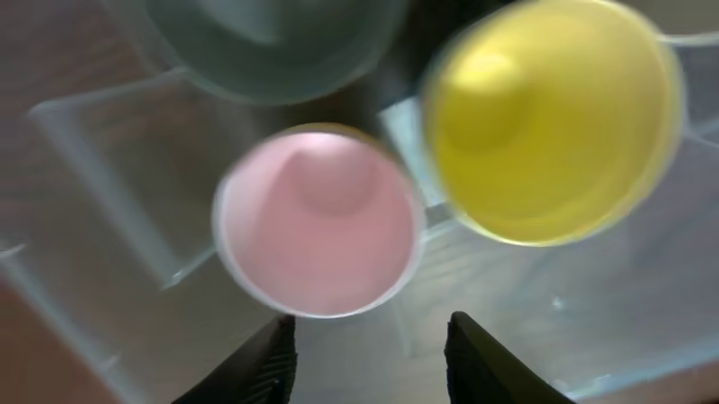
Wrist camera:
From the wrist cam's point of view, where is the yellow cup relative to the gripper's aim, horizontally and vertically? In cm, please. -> 8.9 cm to the right; 3.9 cm up
